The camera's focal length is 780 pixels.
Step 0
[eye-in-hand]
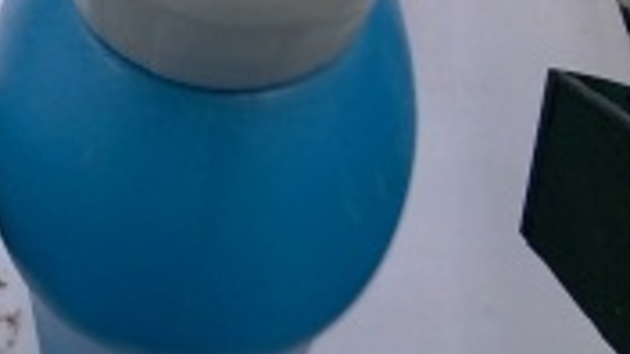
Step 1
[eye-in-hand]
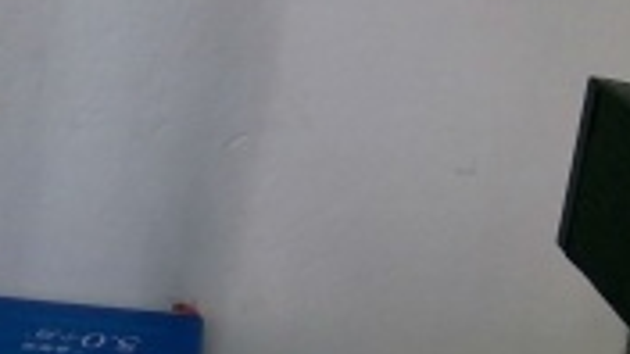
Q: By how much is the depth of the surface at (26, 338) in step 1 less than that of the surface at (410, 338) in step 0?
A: 34 millimetres
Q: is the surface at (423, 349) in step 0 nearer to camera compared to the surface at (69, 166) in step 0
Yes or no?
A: no
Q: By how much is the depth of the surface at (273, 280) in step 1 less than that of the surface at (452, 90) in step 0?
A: 46 millimetres
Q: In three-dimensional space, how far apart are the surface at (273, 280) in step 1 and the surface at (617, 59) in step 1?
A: about 131 millimetres
